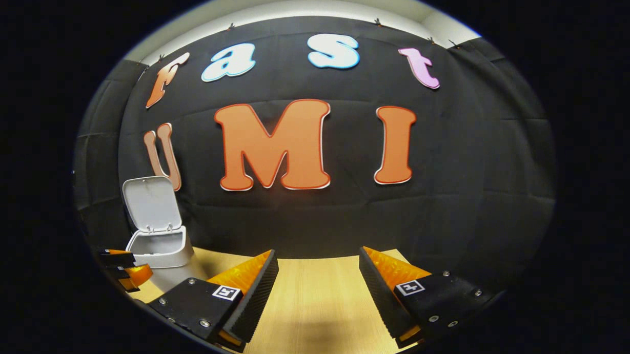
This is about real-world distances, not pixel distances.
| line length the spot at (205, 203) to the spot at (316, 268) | 54.7 centimetres |
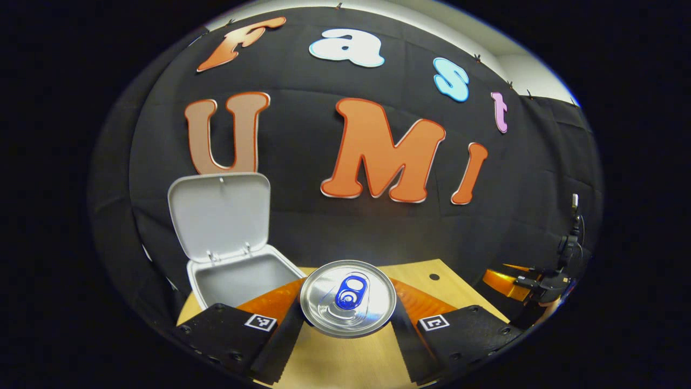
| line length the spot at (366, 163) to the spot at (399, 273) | 50.4 centimetres |
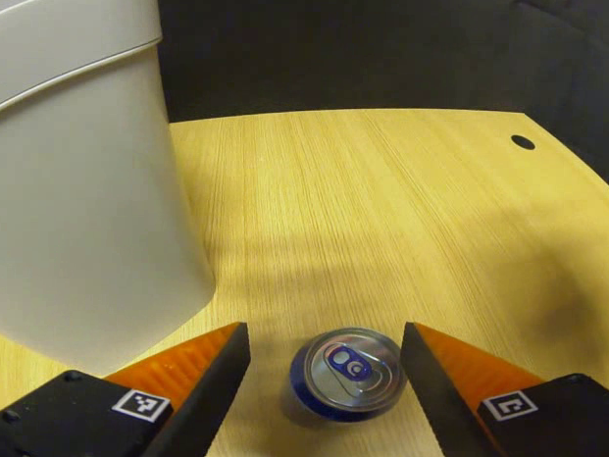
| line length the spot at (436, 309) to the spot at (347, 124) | 34.5 centimetres |
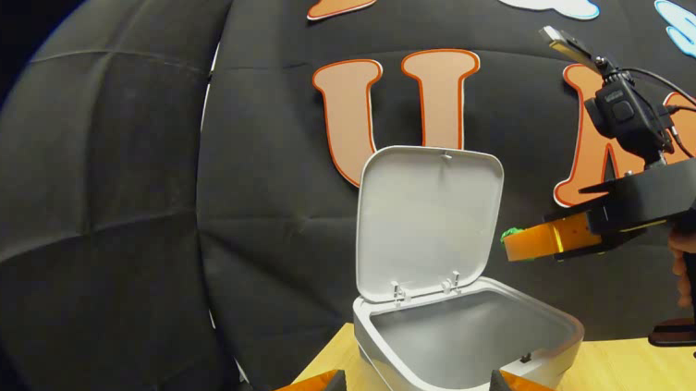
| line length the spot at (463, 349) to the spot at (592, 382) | 29.5 centimetres |
